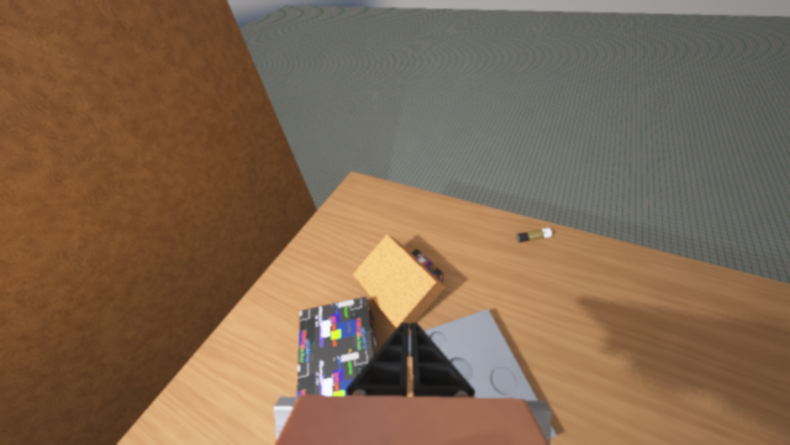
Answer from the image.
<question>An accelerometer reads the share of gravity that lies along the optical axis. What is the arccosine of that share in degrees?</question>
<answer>41</answer>
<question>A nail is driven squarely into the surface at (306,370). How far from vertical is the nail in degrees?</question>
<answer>0</answer>
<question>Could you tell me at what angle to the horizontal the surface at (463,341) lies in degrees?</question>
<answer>0</answer>
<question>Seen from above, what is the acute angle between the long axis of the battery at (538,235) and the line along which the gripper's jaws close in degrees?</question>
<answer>10</answer>
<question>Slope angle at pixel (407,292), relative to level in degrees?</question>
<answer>28</answer>
